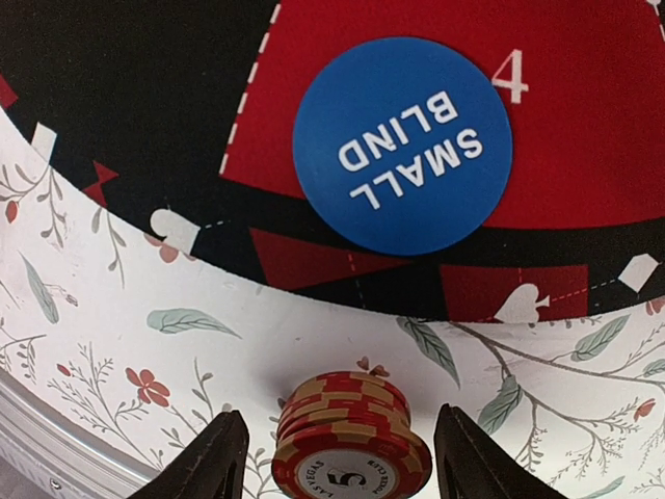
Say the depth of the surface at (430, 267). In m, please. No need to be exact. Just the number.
0.08

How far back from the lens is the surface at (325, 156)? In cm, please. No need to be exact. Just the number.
8

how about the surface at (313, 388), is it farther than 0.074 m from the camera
yep

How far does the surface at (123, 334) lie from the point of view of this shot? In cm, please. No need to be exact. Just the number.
10

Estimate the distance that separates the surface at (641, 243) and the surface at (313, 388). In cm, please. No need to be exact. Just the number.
10

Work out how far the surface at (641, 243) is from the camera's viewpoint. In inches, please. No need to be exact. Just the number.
3

